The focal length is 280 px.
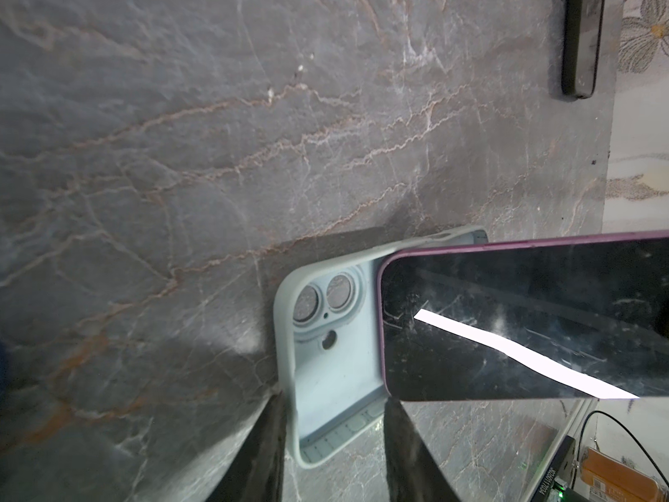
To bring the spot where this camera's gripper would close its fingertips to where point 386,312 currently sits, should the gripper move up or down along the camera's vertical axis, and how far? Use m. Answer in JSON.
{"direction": "up", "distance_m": 0.024}

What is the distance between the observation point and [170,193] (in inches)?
3.10

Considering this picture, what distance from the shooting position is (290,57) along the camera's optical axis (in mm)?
96

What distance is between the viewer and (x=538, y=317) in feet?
0.394

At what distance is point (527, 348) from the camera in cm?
12.3

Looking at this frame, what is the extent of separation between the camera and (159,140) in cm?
7.6

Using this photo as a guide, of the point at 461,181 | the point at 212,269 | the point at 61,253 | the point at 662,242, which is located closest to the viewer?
the point at 61,253

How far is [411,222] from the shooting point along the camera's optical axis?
14.5 cm

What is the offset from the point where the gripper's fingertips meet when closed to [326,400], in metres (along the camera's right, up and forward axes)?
(-0.003, -0.010, 0.025)

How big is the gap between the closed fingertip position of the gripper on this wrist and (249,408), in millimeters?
31

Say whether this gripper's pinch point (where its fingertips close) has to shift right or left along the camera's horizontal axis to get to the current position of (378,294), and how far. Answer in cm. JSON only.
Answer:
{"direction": "right", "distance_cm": 2.0}

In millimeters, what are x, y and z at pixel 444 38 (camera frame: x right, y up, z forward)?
(58, 104, 145)

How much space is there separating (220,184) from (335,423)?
0.336ft

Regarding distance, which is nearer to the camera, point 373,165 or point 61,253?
point 61,253

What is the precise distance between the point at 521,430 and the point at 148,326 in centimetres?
35.6

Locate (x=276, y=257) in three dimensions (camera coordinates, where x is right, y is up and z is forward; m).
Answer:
(-0.021, -0.002, 0.101)

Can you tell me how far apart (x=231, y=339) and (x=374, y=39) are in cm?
12.4

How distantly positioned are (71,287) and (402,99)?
0.137 metres

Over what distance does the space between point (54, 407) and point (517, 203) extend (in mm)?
273

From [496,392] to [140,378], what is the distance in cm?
14.0

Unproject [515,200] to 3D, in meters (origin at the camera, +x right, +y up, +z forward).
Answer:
(0.142, 0.038, 0.219)

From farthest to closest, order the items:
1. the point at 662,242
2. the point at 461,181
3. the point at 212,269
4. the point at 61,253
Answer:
the point at 461,181 > the point at 662,242 > the point at 212,269 > the point at 61,253

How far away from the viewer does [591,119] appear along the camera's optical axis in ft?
1.075

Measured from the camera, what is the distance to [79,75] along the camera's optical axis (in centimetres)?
6.5

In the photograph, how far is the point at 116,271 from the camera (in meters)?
0.073

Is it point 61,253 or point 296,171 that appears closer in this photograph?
point 61,253
